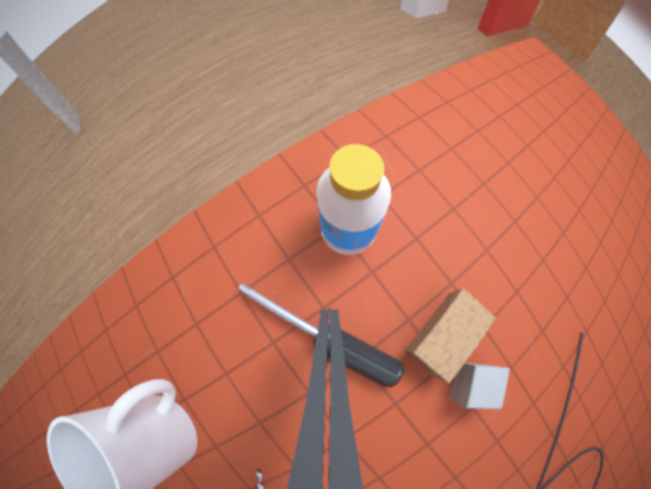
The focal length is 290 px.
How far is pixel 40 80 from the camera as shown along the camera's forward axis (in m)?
0.840

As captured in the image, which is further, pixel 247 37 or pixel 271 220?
pixel 247 37

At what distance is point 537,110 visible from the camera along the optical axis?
0.292m

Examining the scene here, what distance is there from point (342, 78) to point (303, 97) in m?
0.219

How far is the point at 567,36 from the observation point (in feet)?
4.315

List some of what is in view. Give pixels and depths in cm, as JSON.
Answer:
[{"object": "block", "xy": [479, 386], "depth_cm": 17.3}, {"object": "box", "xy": [450, 335], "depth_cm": 19.0}, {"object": "mug", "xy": [127, 447], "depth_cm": 11.8}, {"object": "screwdriver", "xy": [352, 347], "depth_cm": 19.9}, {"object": "bottle", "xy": [352, 199], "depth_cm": 16.2}]

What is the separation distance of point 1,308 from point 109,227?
3.559ft

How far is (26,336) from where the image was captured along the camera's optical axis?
0.871m

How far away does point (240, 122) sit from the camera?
113.9 cm

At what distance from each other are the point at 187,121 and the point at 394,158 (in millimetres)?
1237

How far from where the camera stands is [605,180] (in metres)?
0.261

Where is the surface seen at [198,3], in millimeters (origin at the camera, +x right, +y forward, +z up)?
(-993, 1576, 1891)

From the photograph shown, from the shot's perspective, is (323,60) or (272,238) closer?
(272,238)

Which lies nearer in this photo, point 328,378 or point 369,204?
point 369,204

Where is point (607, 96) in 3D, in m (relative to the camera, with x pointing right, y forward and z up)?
(2.131, 1.246, 1.121)

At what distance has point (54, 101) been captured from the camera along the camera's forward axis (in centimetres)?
96.6

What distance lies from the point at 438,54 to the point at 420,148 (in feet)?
4.786

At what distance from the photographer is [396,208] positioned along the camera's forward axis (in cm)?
25.4
